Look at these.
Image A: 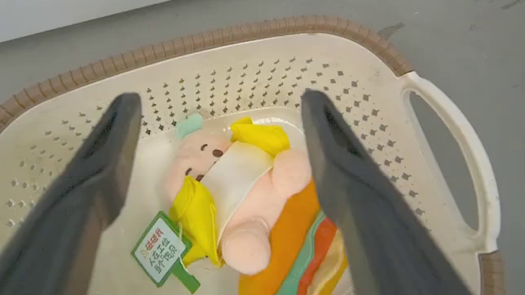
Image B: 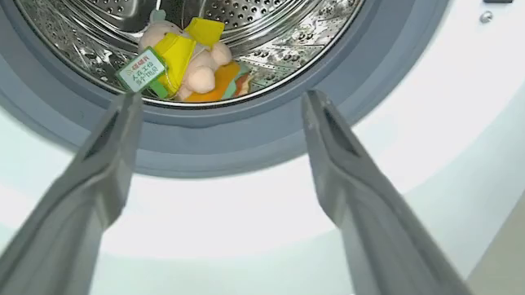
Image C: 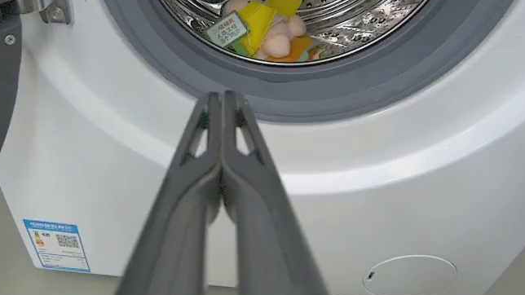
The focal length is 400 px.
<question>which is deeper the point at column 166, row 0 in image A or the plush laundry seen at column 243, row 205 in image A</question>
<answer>point at column 166, row 0 in image A</answer>
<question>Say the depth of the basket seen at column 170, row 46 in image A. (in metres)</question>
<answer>0.246</answer>
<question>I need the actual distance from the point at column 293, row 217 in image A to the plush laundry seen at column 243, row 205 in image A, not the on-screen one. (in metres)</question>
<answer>0.038</answer>
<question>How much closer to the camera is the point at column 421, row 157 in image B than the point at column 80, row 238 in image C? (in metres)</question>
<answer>0.143</answer>
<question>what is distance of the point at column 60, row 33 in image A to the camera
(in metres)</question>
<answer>0.383</answer>
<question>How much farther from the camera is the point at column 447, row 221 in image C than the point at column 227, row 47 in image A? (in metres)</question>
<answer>0.203</answer>
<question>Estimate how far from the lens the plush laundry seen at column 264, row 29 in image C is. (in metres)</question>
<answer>0.502</answer>
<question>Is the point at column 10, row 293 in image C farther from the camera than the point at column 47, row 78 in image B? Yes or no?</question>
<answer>Yes.</answer>
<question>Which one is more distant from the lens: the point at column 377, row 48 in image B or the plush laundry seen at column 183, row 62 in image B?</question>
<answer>plush laundry seen at column 183, row 62 in image B</answer>
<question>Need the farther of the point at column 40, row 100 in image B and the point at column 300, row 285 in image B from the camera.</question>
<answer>point at column 300, row 285 in image B</answer>
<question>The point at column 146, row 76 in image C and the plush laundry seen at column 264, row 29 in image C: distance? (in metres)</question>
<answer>0.200</answer>
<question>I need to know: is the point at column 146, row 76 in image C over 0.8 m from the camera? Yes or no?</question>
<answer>No.</answer>
